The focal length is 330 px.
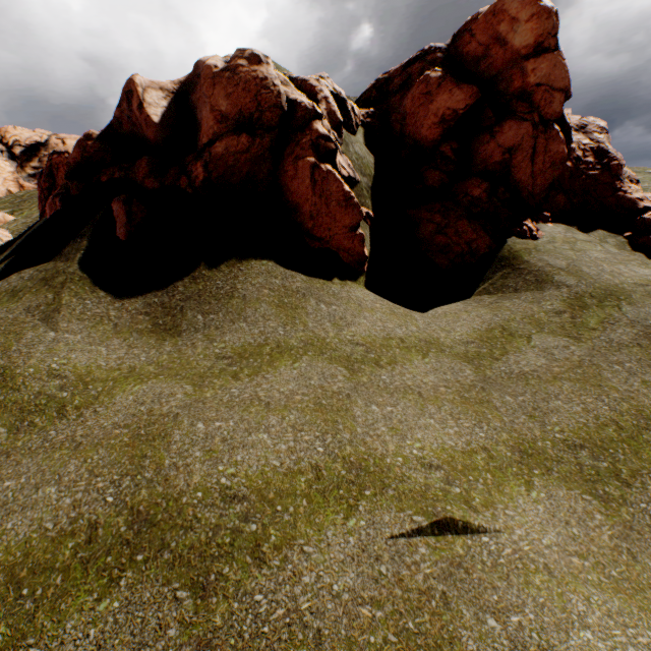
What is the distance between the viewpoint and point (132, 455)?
4.95 m

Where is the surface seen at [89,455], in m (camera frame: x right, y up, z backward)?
(-3.62, -1.99, -4.98)

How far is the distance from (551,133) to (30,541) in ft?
60.9

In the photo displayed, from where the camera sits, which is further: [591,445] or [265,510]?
[591,445]

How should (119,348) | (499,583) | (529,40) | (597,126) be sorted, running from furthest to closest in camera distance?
1. (597,126)
2. (529,40)
3. (119,348)
4. (499,583)

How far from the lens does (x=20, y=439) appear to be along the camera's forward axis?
539 cm

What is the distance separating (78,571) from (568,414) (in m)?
8.48

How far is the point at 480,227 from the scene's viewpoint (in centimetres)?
1227

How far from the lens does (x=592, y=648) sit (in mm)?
3510

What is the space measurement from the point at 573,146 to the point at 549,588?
1668 centimetres

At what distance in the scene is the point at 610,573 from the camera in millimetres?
4414

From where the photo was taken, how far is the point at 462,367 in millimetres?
7570

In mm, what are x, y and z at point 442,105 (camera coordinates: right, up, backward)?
(4675, 8764, -12953)

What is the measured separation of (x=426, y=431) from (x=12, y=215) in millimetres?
37646

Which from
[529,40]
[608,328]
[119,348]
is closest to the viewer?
[119,348]

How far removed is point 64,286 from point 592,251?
16408 millimetres

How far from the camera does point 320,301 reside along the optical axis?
855 cm

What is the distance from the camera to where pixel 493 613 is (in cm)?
373

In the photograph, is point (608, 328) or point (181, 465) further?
point (608, 328)

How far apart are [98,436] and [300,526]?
3.62 meters

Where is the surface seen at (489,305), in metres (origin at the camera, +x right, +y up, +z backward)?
(5.15, 0.62, -10.20)

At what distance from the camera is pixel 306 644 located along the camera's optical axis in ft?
11.1

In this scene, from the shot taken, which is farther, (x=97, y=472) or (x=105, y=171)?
(x=105, y=171)
